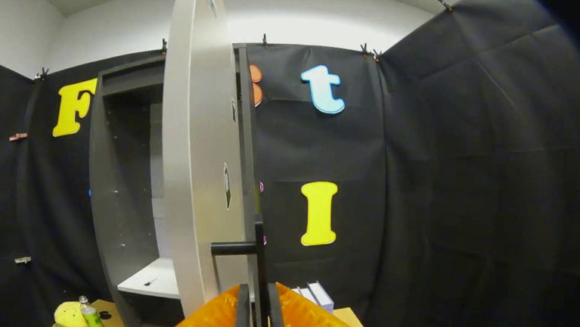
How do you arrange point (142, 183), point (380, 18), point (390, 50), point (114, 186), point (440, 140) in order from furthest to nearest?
point (380, 18) > point (390, 50) > point (440, 140) > point (142, 183) > point (114, 186)

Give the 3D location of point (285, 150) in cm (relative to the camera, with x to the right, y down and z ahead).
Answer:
(-1.7, -6.1, 98.7)

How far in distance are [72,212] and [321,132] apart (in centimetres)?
112.0

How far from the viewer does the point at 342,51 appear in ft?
3.67

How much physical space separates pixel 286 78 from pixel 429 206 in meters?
0.83

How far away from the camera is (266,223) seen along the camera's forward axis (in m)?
0.94

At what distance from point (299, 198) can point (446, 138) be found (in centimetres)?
64.2

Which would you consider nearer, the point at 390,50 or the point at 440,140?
the point at 440,140

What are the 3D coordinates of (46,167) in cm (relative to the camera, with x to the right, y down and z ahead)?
(-104.2, -0.7, 68.3)

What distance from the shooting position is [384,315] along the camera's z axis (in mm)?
896

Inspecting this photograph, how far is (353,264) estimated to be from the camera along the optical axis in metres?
1.00

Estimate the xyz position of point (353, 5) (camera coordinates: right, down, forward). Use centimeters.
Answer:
(42.5, -109.2, 117.0)

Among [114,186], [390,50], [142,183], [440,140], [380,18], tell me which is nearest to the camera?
[114,186]

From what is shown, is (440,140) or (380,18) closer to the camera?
(440,140)

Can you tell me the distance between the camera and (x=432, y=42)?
76.4 cm

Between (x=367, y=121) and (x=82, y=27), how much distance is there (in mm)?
1666

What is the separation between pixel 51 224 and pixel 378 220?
146.6 centimetres

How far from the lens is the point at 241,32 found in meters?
1.00

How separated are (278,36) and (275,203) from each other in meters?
0.88

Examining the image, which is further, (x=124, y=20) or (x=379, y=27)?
(x=379, y=27)

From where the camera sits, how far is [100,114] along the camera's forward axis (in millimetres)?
444

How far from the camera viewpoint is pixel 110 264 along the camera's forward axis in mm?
410

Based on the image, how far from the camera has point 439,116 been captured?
81.2 centimetres
